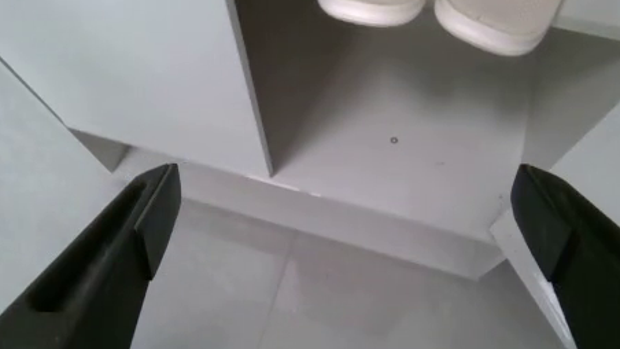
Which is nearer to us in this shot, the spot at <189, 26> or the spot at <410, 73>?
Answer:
the spot at <189, 26>
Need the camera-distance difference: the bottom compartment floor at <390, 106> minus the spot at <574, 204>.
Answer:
roughly 0.419 m
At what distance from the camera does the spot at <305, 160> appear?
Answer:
roughly 0.504 m
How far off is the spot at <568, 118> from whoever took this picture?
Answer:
roughly 0.380 m
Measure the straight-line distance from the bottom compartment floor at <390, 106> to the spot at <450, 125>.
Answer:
roughly 0.072 m
